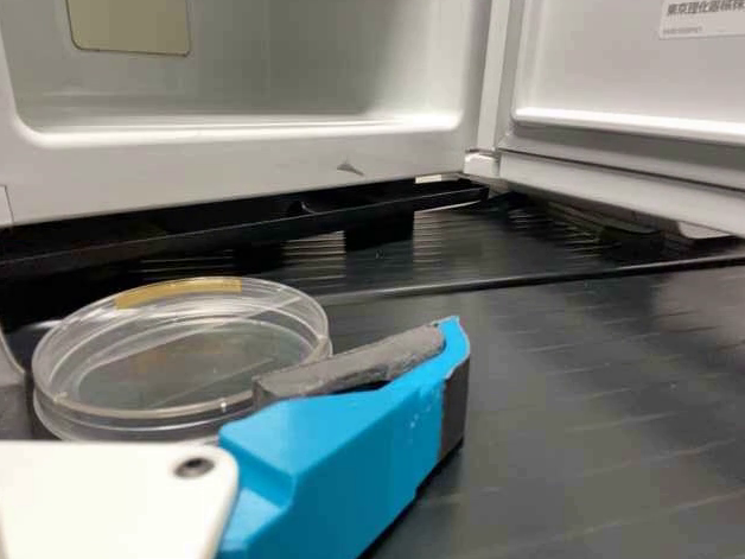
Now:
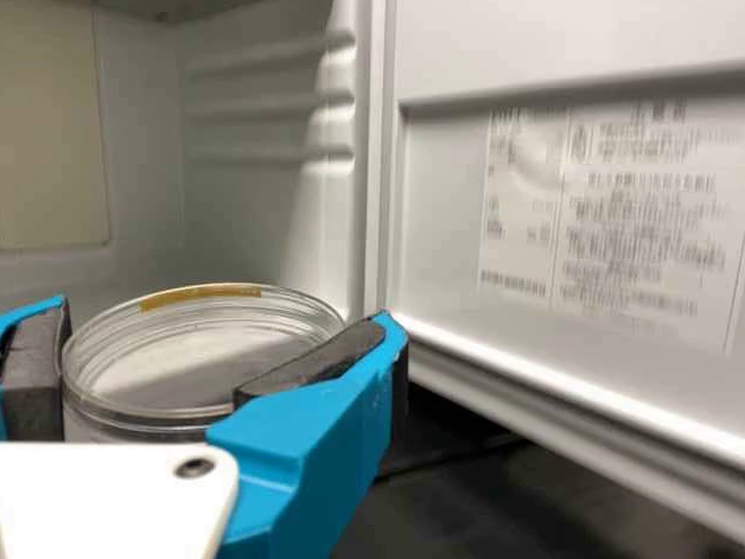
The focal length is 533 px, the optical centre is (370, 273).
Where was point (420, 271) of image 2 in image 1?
[564, 40]
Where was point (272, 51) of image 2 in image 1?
out of view
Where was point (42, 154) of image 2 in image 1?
out of view
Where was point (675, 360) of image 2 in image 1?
out of view
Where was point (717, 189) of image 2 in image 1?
out of view
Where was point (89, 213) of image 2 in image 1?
[167, 12]
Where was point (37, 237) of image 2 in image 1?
[113, 35]
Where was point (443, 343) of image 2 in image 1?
[590, 129]
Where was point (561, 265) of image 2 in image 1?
out of view
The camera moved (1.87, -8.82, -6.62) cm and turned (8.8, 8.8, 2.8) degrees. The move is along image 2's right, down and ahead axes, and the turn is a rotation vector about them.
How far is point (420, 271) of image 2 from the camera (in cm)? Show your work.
In image 1: (564, 40)
Lens distortion: small
Without the rotation = (564, 40) rotated by (-8.8, -8.8, -2.8) degrees = (459, 133)
Shift in y = 133 - 271 = -138 px
Pixels from centre = 133 - 273 = -140 px
Depth = (focal length × move down - pixels from centre × move ahead) / shift = (533 × (-8.82) - (-140) × (-6.62)) / (-138) = (-4701.06 - 926.8) / (-138) = -5627.86 / (-138) = 40.8 cm
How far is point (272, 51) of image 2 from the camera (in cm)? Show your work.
In image 1: out of view, so can't triangulate
Depth by eye ≈ 50.0 cm
